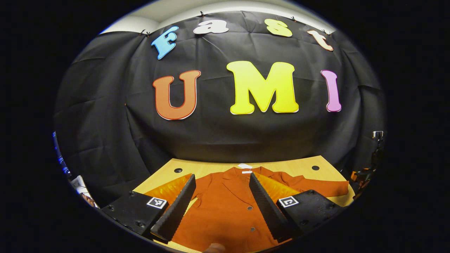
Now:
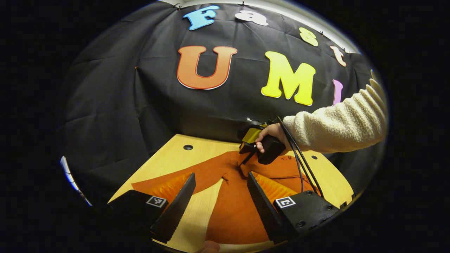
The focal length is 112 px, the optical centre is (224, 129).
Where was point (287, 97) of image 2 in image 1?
[263, 109]
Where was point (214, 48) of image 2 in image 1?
[180, 76]
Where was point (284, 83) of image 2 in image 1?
[256, 95]
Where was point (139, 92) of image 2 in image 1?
[133, 126]
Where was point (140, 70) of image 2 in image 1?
[129, 107]
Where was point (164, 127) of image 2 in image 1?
[160, 153]
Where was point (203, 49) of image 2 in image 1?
[171, 79]
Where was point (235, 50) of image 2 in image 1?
[199, 72]
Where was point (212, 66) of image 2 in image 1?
[181, 95]
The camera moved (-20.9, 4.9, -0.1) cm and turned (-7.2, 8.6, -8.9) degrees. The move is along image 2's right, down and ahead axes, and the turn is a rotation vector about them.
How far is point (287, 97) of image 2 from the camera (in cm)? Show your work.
Match in image 1: (263, 109)
Lens distortion: too large to triangulate
Depth ≈ 50.8 cm
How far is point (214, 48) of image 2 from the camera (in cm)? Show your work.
Match in image 1: (180, 76)
Lens distortion: too large to triangulate
Depth ≈ 44.6 cm
